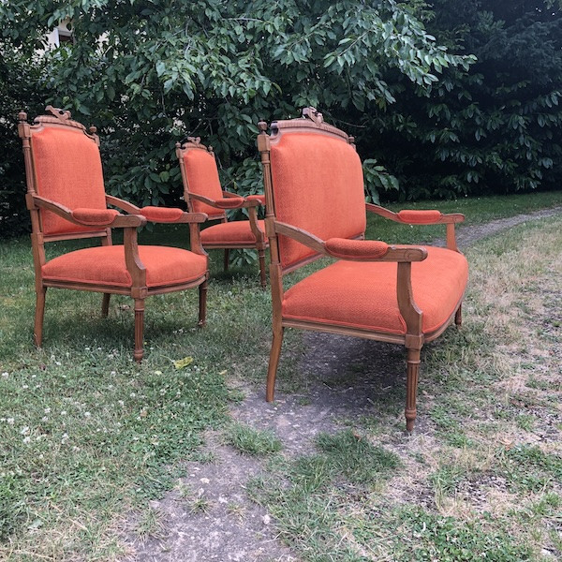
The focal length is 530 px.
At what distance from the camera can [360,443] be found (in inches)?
72.2

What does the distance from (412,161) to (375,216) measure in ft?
10.6

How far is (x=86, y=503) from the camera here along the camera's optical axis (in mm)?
1509

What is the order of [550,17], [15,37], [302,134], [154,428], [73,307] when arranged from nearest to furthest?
1. [154,428]
2. [302,134]
3. [73,307]
4. [15,37]
5. [550,17]

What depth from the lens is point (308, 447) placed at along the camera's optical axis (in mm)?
1858

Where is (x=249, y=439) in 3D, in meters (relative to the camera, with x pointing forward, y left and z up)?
(1.85, 0.11, -0.56)

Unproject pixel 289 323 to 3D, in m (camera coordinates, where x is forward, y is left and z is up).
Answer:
(2.12, -0.04, -0.17)

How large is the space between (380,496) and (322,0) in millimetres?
4433

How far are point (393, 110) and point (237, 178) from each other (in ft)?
17.8

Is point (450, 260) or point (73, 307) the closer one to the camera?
point (450, 260)

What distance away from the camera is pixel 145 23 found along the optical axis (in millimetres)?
4766

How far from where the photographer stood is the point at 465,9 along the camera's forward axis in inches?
354

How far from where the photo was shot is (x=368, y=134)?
1018 cm

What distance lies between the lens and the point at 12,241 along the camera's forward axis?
21.7 feet

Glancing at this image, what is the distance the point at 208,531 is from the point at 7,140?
671 centimetres

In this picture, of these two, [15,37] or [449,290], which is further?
[15,37]

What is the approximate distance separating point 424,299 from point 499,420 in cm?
58

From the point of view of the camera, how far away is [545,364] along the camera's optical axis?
252 centimetres

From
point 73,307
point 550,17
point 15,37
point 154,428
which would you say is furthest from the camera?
point 550,17

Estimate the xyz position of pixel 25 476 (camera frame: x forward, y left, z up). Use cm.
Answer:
(162, 78, -60)

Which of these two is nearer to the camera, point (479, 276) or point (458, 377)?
point (458, 377)

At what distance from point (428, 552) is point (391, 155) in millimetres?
9688

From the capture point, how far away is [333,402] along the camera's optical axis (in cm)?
220
